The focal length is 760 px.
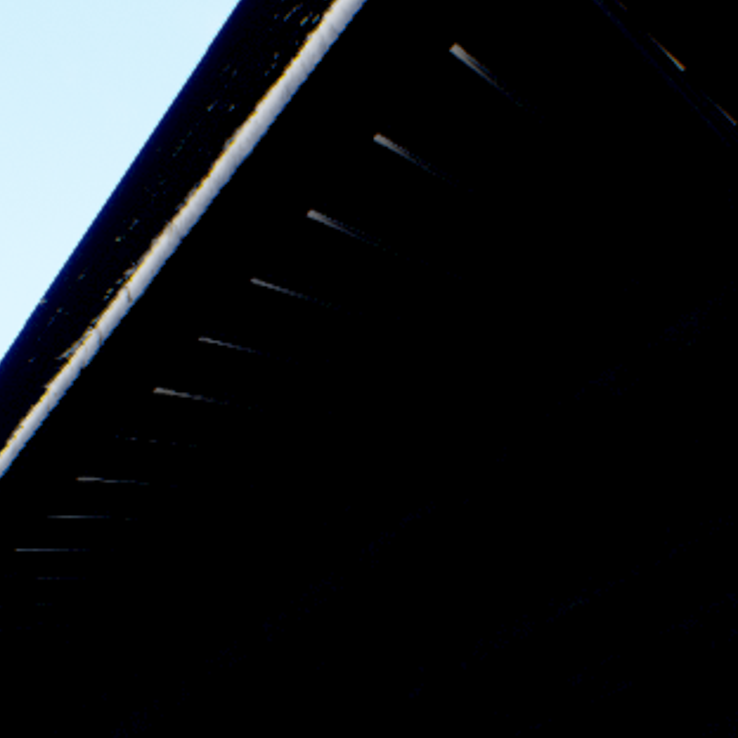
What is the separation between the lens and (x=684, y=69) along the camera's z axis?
236 cm

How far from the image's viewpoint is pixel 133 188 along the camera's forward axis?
1586mm

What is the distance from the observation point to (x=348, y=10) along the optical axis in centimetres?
132

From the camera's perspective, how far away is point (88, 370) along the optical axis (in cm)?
183

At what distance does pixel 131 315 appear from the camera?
173 cm

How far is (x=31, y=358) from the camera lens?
188 centimetres
